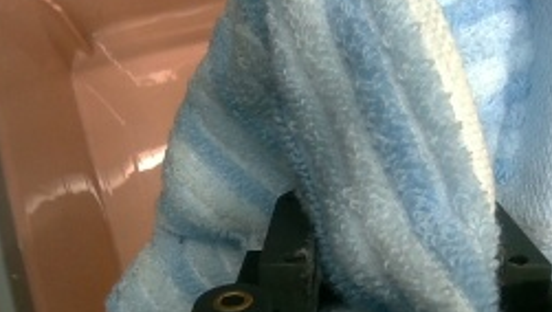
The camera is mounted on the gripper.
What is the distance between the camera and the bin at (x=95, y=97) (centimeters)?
roughly 24.5 centimeters

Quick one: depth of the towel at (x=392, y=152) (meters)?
roughly 0.079 meters

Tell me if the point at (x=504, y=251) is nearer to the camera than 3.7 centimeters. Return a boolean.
false

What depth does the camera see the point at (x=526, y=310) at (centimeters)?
roughly 6.8 centimeters

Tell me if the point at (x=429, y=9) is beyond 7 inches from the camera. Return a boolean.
false

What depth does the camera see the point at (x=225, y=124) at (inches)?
roughly 4.3 inches

